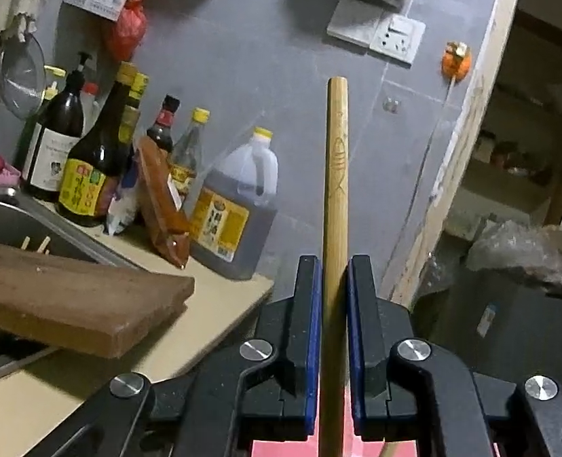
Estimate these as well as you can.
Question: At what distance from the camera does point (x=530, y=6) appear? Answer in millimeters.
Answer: Close to 1647 millimeters.

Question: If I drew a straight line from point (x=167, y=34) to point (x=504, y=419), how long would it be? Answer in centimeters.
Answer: Straight line: 89.1 centimeters.

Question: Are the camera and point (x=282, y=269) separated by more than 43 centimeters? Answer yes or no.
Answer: Yes

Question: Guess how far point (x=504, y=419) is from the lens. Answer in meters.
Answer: That's 0.064 meters.

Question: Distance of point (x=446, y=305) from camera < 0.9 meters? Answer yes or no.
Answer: No

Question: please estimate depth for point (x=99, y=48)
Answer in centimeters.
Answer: 76.9 centimeters, roughly.

